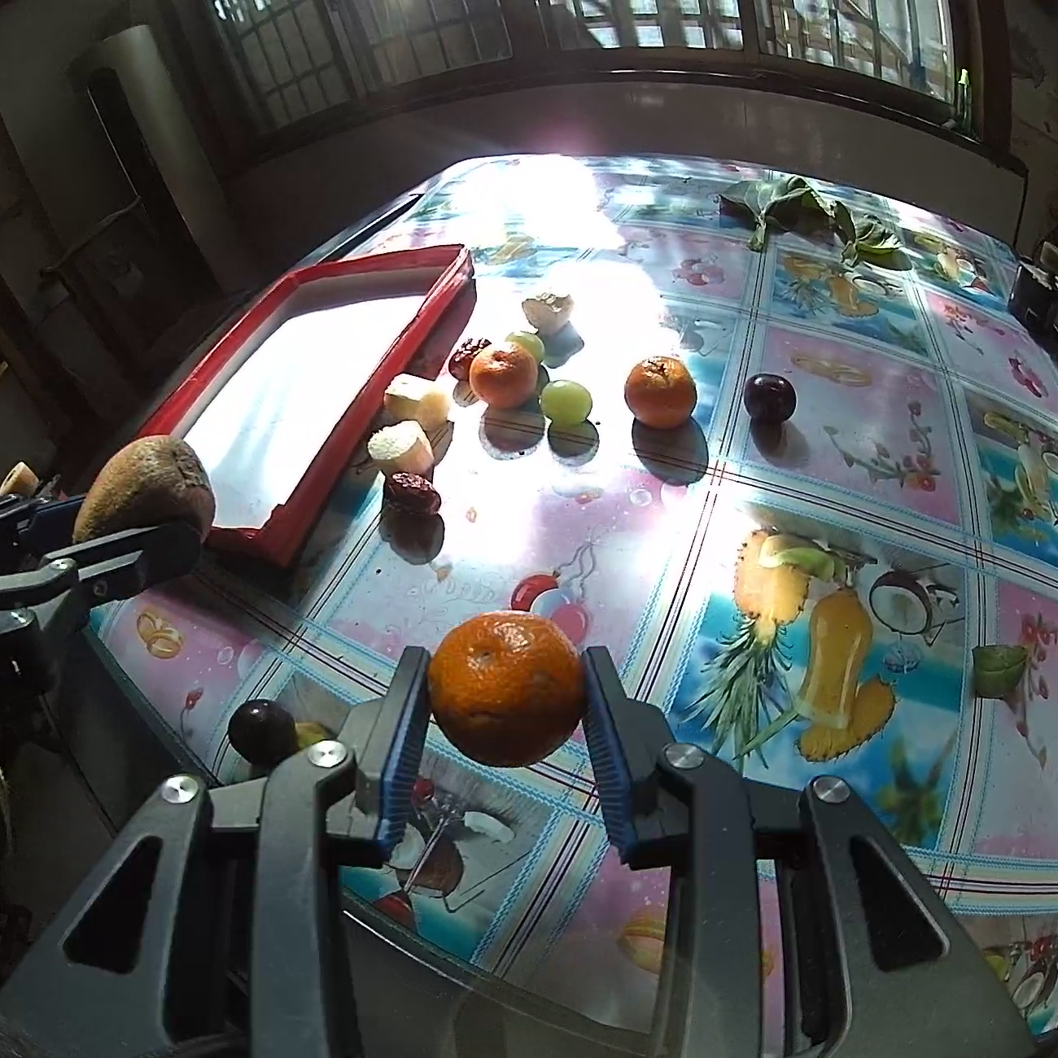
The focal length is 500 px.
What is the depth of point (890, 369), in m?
0.230
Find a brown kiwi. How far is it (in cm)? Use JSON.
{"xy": [152, 483], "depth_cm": 12.4}
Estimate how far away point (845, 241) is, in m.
0.330
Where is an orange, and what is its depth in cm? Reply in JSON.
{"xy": [505, 677], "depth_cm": 10.0}
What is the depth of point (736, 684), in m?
0.160
